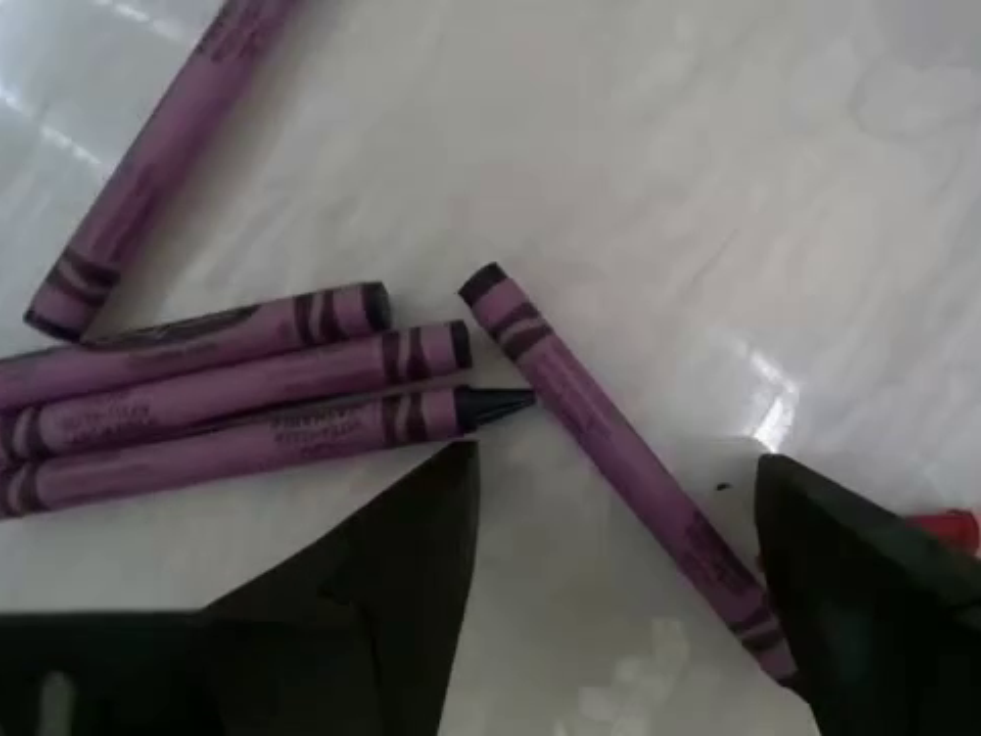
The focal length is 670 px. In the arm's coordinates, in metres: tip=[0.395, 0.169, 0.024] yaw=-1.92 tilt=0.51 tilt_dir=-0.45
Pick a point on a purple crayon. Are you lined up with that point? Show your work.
Purple crayon: at (618, 461)
Going straight down, the gripper lands at: (613, 484)
Error right in the image ≈ 0.000 m
Error up in the image ≈ 0.004 m
Image right, in the arm's axes = (cos(yaw), sin(yaw)) = (cos(-1.92), sin(-1.92)) = (-0.342, -0.940)
Image up, in the arm's axes = (-sin(yaw), cos(yaw)) = (0.940, -0.342)
Move = error right * image right + error up * image up = 0.000 * (-0.342, -0.940) + 0.004 * (0.940, -0.342) = (0.004, -0.001) m
Target = tip + move = (0.395, 0.169) + (0.004, -0.001) = (0.399, 0.168) m
Distance to move = sqrt(0.004^2 + (-0.001)^2) = 0.004 m
Lined up (within 0.02 m)? 0.004 < 0.02, so yes
